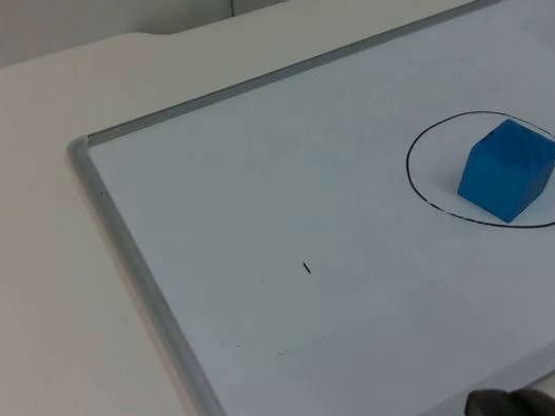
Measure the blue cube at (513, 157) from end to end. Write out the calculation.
Physical size: about 6.8 cm
Edges: (486, 209), (528, 129)
Apparent size = sqrt((528 - 486)^2 + (209 - 129)^2) = 90 px
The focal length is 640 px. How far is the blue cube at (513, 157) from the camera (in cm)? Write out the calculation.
Depth = focal length * physical size / apparent size = 640 * 6.8 / 90 = 48.4 cm
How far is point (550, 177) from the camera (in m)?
0.538
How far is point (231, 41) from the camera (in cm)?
69.8
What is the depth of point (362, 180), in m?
0.547
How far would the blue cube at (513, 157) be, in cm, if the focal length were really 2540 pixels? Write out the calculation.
Depth = focal length * physical size / apparent size = 2540 * 6.8 / 90 = 191.9 cm
